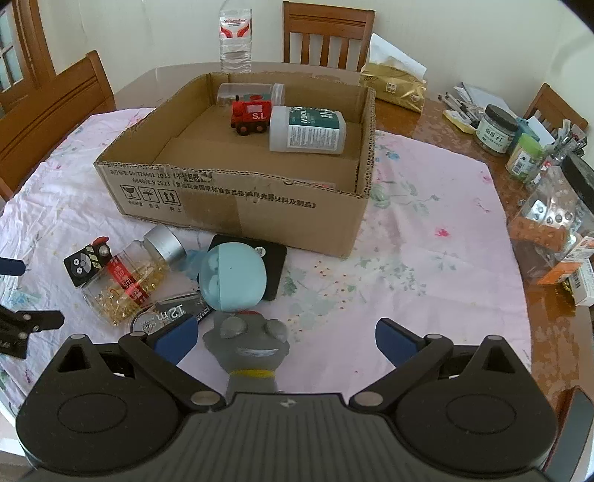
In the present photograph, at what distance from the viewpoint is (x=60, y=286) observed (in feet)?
0.71

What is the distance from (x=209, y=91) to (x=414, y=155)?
319 millimetres

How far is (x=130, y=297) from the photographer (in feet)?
0.62

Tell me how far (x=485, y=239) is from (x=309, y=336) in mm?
234

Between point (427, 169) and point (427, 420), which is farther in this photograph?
point (427, 169)

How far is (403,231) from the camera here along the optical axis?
0.863ft

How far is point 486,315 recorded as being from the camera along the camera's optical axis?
0.21 m

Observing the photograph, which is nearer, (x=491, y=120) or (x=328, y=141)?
(x=328, y=141)

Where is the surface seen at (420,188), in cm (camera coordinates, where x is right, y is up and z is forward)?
(16.1, 8.1, 30.2)

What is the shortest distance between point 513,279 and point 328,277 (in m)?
0.22

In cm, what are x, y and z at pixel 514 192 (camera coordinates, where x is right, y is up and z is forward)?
(36.0, 9.9, 32.1)

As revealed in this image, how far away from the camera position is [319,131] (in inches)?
10.61

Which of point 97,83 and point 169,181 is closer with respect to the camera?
point 169,181

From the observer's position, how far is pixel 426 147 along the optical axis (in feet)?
1.17

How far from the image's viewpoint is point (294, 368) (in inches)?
7.48

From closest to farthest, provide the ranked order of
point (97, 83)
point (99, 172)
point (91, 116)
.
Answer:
point (99, 172) < point (91, 116) < point (97, 83)

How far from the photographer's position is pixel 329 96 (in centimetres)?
34.0

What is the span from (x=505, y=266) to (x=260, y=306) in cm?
27.0

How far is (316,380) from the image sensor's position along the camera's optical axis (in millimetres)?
184

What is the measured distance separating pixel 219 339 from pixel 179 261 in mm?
82

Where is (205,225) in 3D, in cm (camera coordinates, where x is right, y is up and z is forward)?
(-7.5, 2.7, 24.5)

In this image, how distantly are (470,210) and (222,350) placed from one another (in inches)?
12.45

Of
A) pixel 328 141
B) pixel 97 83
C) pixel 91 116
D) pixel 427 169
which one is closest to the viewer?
pixel 328 141
